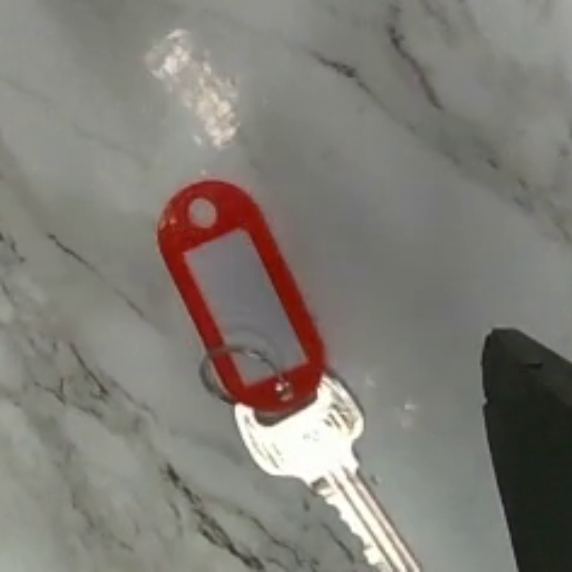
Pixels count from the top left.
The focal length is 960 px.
**Question:** Is the red-tagged key seen at x=231, y=272 too wide for a parallel gripper with a 2 inches stroke? Write 1 for yes and 0 for no.
**Answer:** 0

**Question:** Regarding the picture, is the silver key seen at x=306, y=447 down or up from the red-tagged key seen at x=231, y=272?
**Answer:** down

